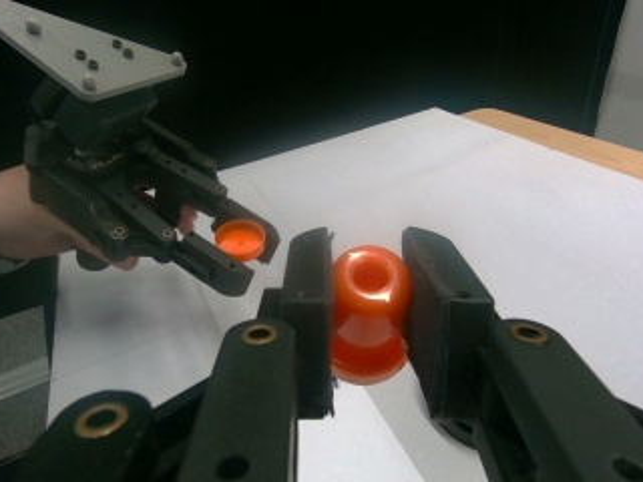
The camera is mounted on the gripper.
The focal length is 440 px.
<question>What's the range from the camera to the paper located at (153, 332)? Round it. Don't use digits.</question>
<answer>thirty-one centimetres</answer>
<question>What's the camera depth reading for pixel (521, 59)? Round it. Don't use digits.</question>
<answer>one hundred thirteen centimetres</answer>
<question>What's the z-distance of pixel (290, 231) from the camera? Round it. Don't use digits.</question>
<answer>thirty-nine centimetres</answer>
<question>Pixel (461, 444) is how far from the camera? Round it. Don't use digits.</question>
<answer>twenty-one centimetres</answer>
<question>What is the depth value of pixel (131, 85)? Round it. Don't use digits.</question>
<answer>twenty centimetres</answer>
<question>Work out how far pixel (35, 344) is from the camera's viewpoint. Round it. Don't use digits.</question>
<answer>one hundred thirty centimetres</answer>
